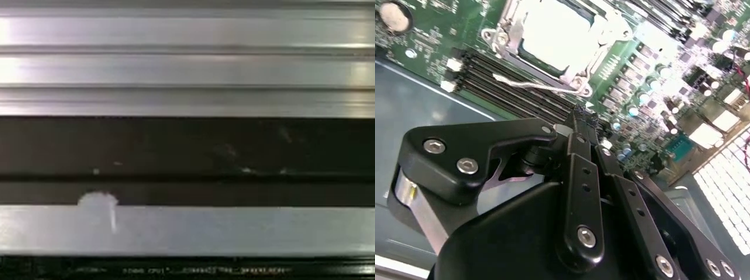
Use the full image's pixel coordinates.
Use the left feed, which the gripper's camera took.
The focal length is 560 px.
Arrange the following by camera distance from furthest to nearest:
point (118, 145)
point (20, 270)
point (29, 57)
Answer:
point (29, 57)
point (20, 270)
point (118, 145)

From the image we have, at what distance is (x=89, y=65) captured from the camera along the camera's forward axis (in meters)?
0.257

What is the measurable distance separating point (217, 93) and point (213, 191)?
0.188m

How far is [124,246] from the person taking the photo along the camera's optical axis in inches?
2.88

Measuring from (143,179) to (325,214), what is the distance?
0.025 meters

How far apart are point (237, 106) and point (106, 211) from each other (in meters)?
0.191

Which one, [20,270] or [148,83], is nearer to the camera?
[20,270]

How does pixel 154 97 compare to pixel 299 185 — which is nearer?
pixel 299 185

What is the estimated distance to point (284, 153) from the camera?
0.074 m

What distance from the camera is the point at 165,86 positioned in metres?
0.258

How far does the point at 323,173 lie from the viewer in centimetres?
7.4

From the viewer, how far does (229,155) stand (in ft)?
0.241

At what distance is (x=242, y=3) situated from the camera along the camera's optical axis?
260mm

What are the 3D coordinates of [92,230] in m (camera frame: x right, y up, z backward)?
(-0.013, -0.012, -0.073)

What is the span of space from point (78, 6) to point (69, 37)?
1.4cm

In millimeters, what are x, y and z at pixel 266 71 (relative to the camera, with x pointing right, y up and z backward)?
(36, 32, -262)

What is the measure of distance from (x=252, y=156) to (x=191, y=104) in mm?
186

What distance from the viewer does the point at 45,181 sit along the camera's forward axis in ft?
0.240

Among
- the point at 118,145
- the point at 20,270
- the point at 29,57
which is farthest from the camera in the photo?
the point at 29,57

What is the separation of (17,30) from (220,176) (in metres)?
0.206

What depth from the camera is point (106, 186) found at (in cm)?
7.4

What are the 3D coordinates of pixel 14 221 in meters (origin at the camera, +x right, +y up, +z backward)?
(-0.023, -0.011, -0.072)

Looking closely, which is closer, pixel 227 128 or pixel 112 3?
pixel 227 128
